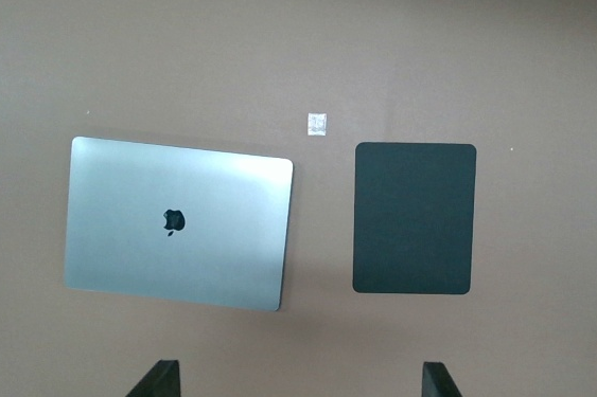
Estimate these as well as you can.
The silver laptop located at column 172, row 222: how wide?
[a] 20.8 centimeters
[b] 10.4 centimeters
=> a
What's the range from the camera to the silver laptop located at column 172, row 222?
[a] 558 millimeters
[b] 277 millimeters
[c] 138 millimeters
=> a
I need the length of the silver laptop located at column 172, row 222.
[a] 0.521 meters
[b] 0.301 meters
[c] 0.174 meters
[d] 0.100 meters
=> b
